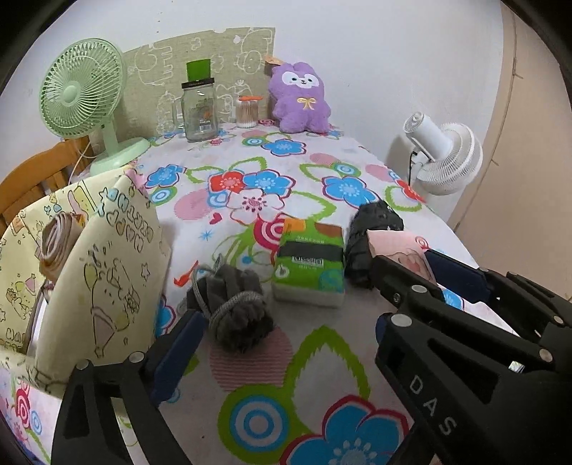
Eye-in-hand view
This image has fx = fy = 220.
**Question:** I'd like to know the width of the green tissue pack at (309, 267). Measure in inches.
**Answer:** 2 in.

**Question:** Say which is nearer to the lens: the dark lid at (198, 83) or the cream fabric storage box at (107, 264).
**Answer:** The cream fabric storage box.

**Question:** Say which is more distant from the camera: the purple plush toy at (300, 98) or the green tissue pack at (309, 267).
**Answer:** The purple plush toy.

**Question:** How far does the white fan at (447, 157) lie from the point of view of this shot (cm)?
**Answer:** 51 cm.

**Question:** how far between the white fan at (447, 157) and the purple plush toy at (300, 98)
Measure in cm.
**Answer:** 49 cm.

